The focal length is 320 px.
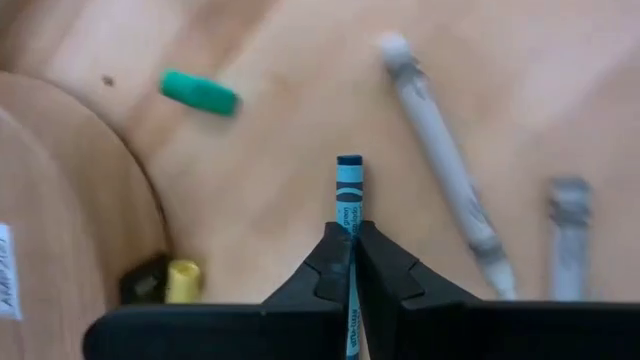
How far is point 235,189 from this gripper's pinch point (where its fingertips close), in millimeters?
44

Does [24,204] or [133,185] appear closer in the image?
[24,204]

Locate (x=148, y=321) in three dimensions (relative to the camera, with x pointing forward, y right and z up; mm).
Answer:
(35, -19, -15)

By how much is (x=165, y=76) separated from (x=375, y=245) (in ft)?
0.278

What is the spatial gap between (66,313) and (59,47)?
0.306 feet

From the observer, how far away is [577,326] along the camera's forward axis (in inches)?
1.40

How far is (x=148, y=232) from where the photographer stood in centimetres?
11.3

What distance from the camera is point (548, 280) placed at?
98 mm

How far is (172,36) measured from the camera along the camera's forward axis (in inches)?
4.27

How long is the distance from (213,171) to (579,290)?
0.121 metres

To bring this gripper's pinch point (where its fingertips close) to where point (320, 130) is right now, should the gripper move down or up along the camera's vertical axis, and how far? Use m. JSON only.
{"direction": "up", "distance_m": 0.036}

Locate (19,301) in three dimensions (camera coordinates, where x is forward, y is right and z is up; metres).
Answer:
(0.097, -0.091, -0.036)

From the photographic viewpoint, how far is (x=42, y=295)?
0.096 metres

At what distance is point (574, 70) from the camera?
3.47 inches

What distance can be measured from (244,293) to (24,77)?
0.352 feet

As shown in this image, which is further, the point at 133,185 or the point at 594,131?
the point at 133,185

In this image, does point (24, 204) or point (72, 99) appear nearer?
point (24, 204)

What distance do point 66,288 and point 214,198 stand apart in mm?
50

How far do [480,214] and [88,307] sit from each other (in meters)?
0.121

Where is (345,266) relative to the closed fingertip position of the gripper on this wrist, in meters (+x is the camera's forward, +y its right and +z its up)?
(-0.037, -0.005, 0.000)

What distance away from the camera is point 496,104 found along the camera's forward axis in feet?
0.306

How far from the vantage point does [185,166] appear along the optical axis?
115 mm

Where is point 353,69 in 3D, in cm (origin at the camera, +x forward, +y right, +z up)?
(9.9, 1.0, 3.5)

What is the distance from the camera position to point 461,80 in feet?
0.308

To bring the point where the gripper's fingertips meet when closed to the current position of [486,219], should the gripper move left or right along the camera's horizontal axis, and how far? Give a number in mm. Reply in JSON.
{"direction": "right", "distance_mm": 40}
